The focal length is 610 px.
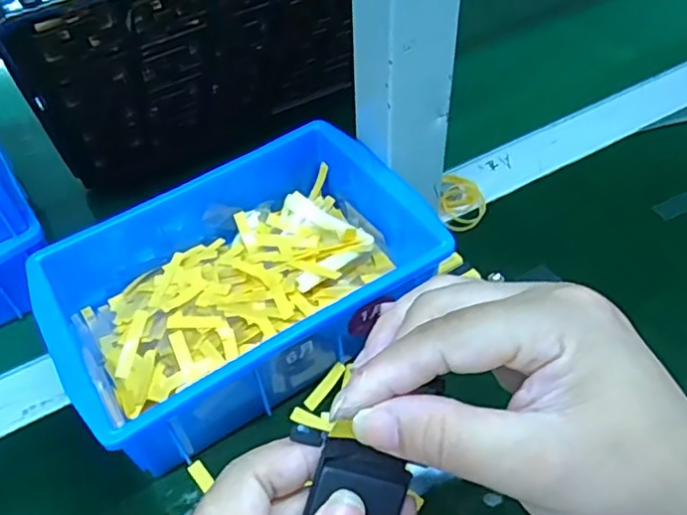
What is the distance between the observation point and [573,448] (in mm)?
161

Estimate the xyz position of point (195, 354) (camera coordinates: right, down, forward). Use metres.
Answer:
(-0.079, 0.051, 0.318)

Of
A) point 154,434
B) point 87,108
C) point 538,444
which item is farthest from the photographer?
point 87,108

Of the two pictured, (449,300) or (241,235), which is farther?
(241,235)

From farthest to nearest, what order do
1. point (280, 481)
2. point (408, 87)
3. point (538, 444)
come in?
1. point (408, 87)
2. point (280, 481)
3. point (538, 444)

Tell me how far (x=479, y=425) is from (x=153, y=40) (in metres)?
0.26

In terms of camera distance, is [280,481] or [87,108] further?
[87,108]

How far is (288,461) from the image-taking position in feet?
0.61

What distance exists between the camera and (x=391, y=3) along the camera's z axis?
281 mm

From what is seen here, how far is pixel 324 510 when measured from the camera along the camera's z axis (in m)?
0.18

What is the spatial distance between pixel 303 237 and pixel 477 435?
212 mm

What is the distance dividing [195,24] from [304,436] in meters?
0.23

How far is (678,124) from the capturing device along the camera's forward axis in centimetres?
46.4

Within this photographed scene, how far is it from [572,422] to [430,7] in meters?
0.21

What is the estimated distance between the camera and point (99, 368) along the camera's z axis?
324mm

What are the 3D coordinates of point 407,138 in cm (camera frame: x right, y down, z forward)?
(3.5, -6.6, 33.7)

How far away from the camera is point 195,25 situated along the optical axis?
322 mm

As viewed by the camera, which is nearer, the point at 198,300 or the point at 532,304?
the point at 532,304

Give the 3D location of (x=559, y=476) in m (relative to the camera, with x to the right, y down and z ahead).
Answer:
(0.055, 0.057, 0.159)

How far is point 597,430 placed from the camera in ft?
0.53

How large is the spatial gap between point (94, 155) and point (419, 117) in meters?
0.25

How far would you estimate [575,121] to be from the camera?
1.586 ft

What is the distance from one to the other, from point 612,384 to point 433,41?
0.20 meters
